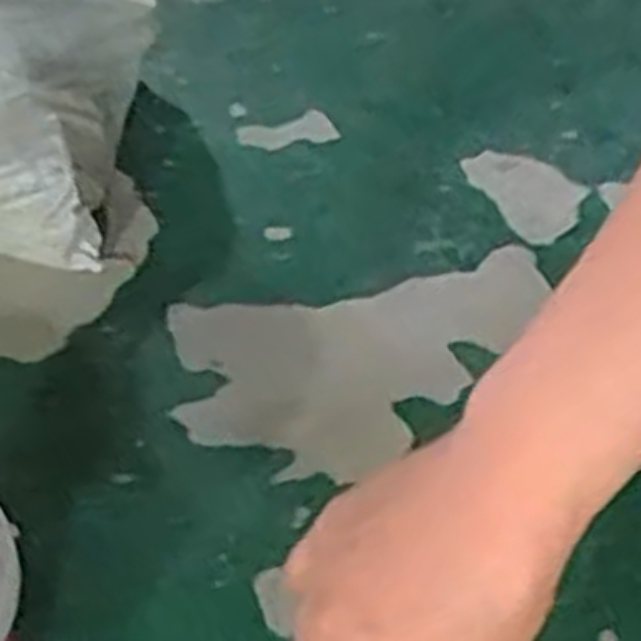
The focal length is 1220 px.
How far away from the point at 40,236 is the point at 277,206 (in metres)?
0.261

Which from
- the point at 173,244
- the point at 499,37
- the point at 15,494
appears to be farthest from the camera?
the point at 499,37

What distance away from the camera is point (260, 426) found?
1.071 meters

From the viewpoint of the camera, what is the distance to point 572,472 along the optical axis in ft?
1.130

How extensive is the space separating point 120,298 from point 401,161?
0.387m

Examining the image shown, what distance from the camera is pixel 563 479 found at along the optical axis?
345 mm

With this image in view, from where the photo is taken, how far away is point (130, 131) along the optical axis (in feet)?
4.314

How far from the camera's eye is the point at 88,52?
1.256m

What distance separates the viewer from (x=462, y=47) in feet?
5.132

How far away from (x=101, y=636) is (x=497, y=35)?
99.3cm

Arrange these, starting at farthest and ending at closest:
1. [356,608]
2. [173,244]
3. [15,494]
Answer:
[173,244] > [15,494] > [356,608]

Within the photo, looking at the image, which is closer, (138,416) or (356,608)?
(356,608)

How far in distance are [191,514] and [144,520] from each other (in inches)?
1.51

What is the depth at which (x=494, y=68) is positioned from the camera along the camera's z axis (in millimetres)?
1523

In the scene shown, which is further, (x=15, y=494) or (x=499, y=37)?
(x=499, y=37)

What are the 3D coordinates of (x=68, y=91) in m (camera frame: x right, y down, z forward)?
(-0.254, -0.230, 1.218)

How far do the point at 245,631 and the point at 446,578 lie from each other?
601mm

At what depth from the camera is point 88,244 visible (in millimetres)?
1196

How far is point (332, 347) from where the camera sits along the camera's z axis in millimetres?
1144

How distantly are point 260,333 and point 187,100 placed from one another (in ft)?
1.234

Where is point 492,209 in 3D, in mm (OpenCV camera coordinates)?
(184, -119, 1301)

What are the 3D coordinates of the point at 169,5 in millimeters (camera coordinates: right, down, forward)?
(-190, -396, 1522)
